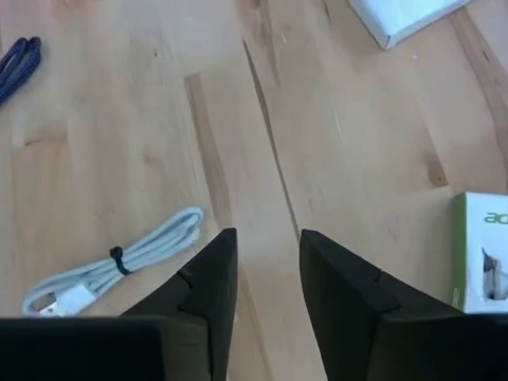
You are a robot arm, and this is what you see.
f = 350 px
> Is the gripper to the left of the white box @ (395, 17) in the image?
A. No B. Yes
B. Yes
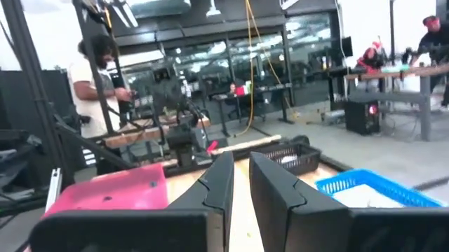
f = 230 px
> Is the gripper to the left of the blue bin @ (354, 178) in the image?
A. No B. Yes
B. Yes
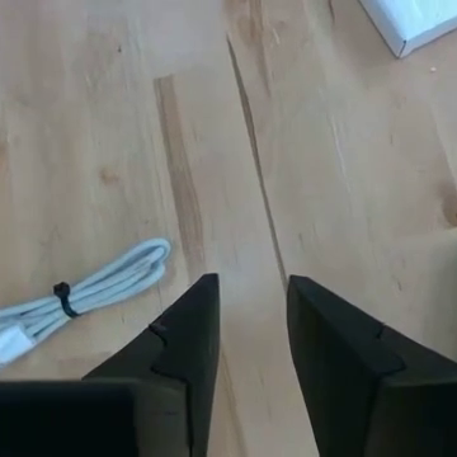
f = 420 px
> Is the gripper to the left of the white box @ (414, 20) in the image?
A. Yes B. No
A. Yes
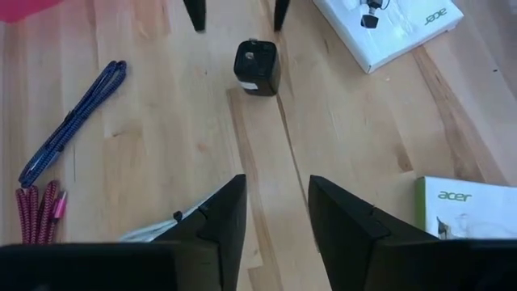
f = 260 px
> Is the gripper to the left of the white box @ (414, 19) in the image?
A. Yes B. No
A. Yes
